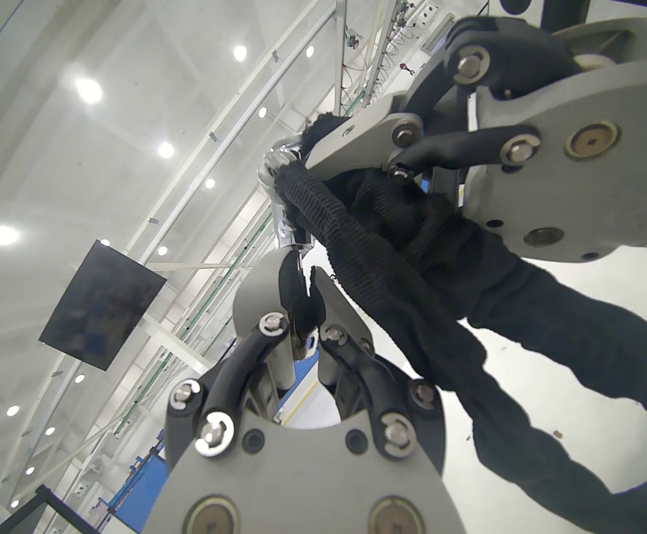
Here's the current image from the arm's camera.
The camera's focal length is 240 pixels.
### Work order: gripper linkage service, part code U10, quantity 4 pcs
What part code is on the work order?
U10

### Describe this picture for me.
A wrist camera view tilted in a bright white industrial space, with two robot grippers close together near a shiny metal part and a long bunch of black fabric.

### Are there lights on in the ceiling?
Yes, several are lit.

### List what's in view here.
Two grey and black robot grippers, black ribbed fabric, a shiny metal part, a dark flat panel, ceiling lights and some blue items in the background.

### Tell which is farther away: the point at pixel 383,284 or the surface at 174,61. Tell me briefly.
The surface at 174,61 is further away.

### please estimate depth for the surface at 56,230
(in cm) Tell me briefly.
Depth: 328 cm.

